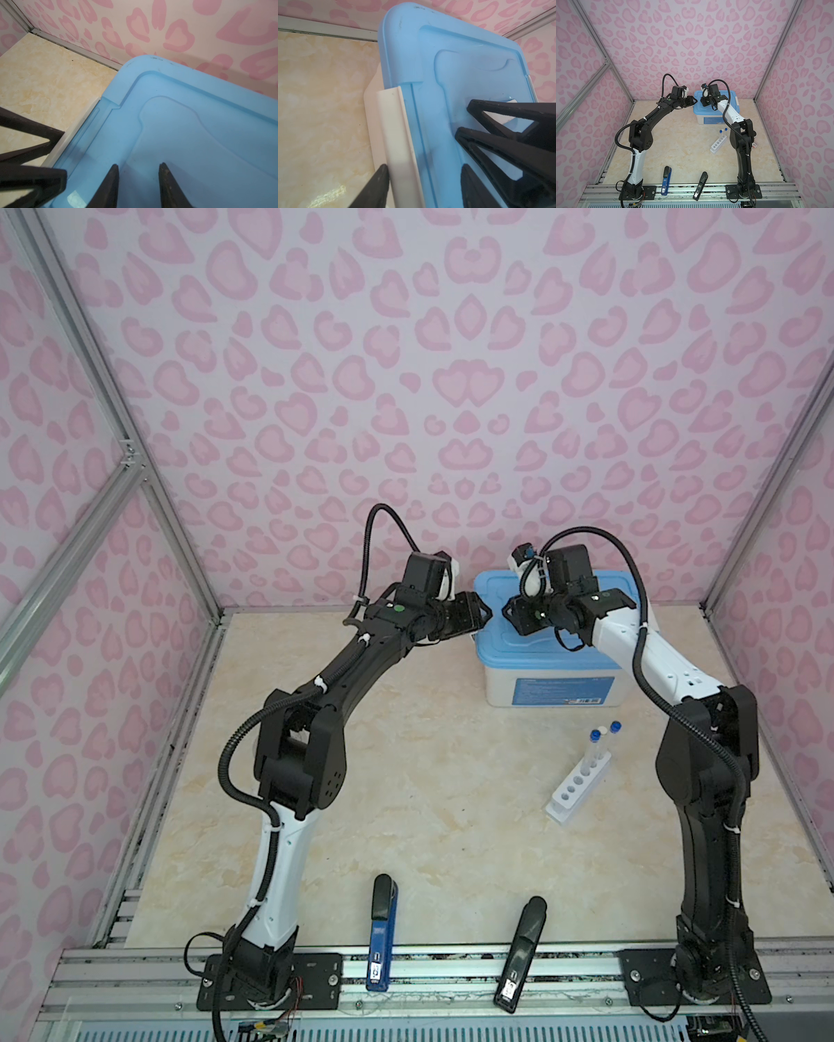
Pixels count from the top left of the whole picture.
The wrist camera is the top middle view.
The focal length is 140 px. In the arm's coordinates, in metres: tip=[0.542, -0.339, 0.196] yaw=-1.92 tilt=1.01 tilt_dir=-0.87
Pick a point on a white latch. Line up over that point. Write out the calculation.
White latch: at (396, 130)
Going straight down, the gripper lands at: (418, 172)
Error right in the picture ≈ -0.020 m
Error up in the picture ≈ 0.026 m
Picture right, in the arm's axes = (cos(yaw), sin(yaw)) = (cos(-1.92), sin(-1.92)) = (-0.342, -0.940)
Picture up, in the arm's axes = (-sin(yaw), cos(yaw)) = (0.940, -0.342)
Move = error right × picture right + error up × picture up = -0.020 × (-0.342, -0.940) + 0.026 × (0.940, -0.342) = (0.031, 0.010) m
New position = tip + move = (0.542, -0.339) + (0.031, 0.010) = (0.573, -0.329) m
Distance to move = √(0.031² + 0.010²) = 0.033 m
Lined up to begin with (within 0.02 m)? 0.033 ≥ 0.02, so no
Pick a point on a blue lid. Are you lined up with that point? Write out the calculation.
Blue lid: at (424, 54)
Going straight down, the gripper lands at: (418, 172)
Error right in the picture ≈ 0.002 m
Error up in the picture ≈ 0.089 m
Picture right, in the arm's axes = (cos(yaw), sin(yaw)) = (cos(-1.92), sin(-1.92)) = (-0.342, -0.940)
Picture up, in the arm's axes = (-sin(yaw), cos(yaw)) = (0.940, -0.342)
Move = error right × picture right + error up × picture up = 0.002 × (-0.342, -0.940) + 0.089 × (0.940, -0.342) = (0.083, -0.032) m
New position = tip + move = (0.542, -0.339) + (0.083, -0.032) = (0.625, -0.371) m
Distance to move = √(0.083² + (-0.032)²) = 0.089 m
Lined up (within 0.02 m)? 0.089 ≥ 0.02, so no
